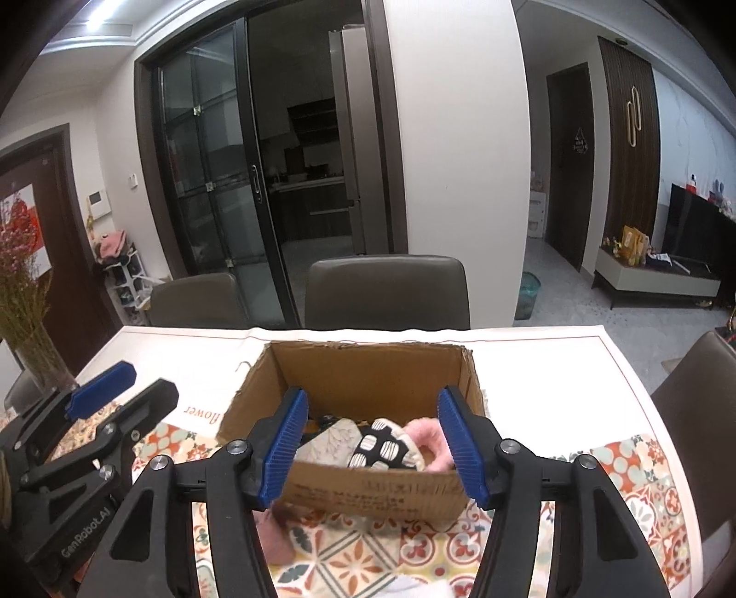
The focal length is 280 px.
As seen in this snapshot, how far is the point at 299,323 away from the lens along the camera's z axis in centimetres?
182.8

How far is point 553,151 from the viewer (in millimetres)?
2373

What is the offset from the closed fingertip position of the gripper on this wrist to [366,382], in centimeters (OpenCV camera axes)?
(-0.8, 4.2, 20.7)

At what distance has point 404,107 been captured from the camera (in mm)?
956

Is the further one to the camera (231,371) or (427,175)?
(427,175)

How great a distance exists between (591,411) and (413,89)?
49.57 inches

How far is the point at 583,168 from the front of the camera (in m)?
1.872

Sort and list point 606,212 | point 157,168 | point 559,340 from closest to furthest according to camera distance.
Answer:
point 559,340
point 157,168
point 606,212

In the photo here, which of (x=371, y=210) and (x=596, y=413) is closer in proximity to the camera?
(x=596, y=413)

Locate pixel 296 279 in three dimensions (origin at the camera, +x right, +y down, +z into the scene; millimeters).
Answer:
(-693, -342, 2511)

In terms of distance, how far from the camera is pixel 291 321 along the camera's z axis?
1793mm

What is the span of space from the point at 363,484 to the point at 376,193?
136.9 cm

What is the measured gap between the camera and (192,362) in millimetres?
545

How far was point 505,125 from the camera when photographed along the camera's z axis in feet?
3.026

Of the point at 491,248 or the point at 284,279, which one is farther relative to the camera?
the point at 284,279

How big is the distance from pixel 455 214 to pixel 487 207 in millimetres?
160

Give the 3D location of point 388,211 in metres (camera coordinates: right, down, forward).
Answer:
(0.076, -0.513, 1.317)

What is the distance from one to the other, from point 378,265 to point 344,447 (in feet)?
1.369

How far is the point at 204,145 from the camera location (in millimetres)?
1196

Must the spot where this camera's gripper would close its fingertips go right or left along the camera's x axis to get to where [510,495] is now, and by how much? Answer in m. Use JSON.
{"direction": "right", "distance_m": 0.035}

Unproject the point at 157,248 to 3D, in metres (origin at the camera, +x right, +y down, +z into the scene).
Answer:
(-1.449, -0.464, 1.468)

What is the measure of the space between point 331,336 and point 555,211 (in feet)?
10.610

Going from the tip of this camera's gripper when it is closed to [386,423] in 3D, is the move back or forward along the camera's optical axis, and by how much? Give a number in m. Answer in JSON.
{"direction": "forward", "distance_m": 0.162}

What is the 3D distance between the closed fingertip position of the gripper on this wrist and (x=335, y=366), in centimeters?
20.7

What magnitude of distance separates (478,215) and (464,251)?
19.5 centimetres

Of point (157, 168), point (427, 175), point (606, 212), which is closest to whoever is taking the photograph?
point (427, 175)

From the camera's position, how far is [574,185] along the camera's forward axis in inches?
82.85
